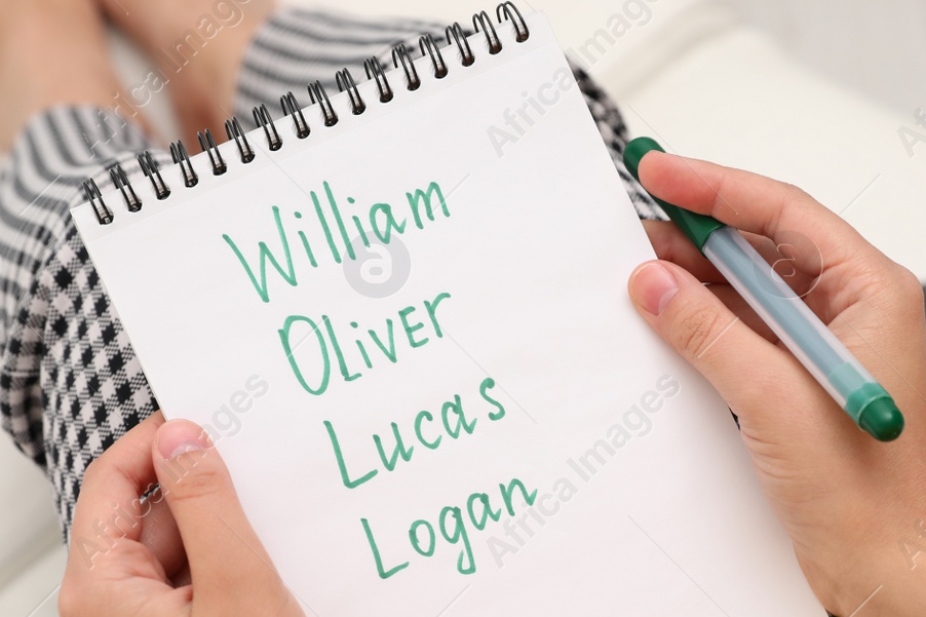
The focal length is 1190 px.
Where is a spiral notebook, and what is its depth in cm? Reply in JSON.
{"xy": [460, 437], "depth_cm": 31.6}
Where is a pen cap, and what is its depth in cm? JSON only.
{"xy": [673, 210], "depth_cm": 33.5}
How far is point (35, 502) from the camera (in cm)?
42.4
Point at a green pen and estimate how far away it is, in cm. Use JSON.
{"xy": [784, 311], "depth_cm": 30.5}
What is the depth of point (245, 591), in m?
0.282
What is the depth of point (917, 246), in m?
0.468
